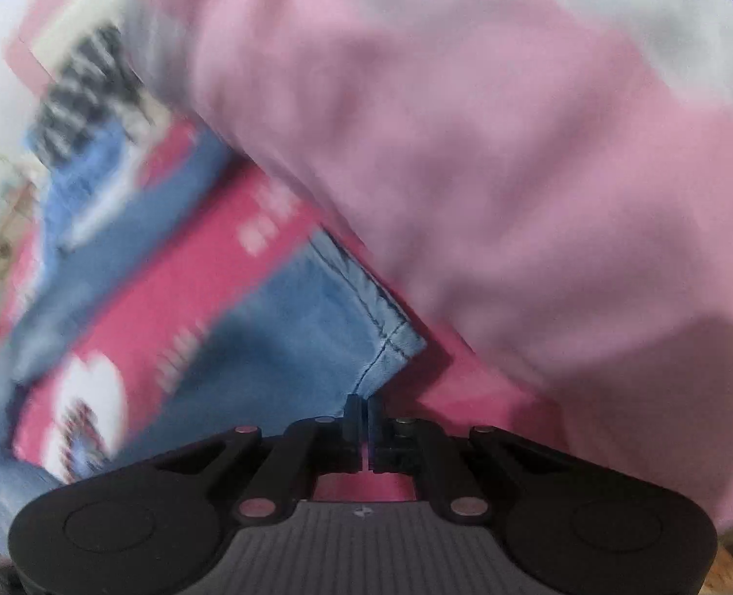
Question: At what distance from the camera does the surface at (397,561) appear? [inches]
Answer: About 1.7 in

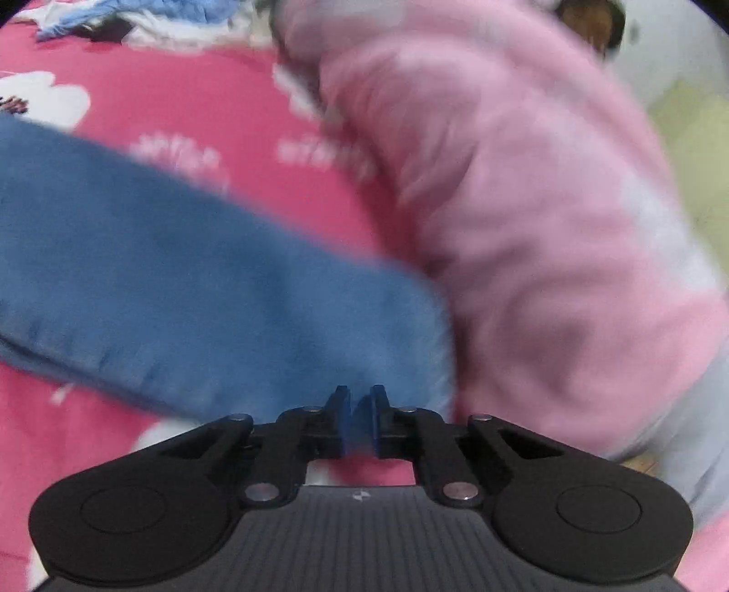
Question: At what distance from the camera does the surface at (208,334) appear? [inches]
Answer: About 6.6 in

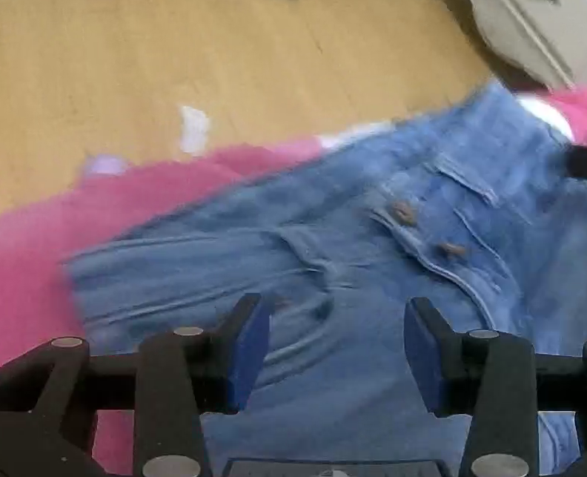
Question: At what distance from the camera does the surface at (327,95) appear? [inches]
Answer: About 40.5 in

